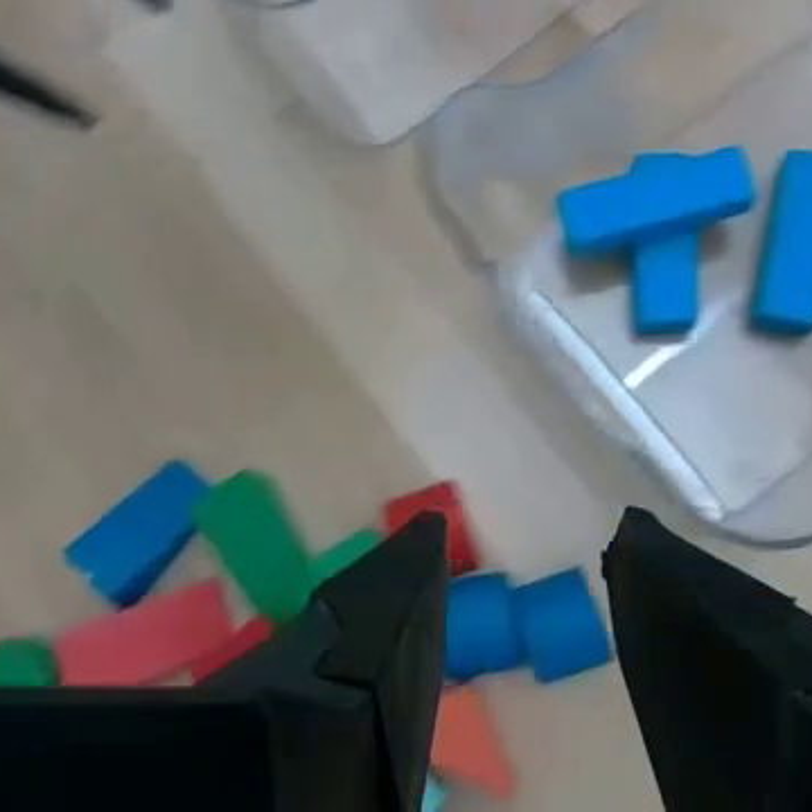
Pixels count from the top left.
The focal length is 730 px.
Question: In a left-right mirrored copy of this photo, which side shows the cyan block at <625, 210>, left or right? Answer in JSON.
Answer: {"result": "left"}

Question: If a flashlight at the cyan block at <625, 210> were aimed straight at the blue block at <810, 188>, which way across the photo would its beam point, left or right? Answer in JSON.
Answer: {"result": "right"}

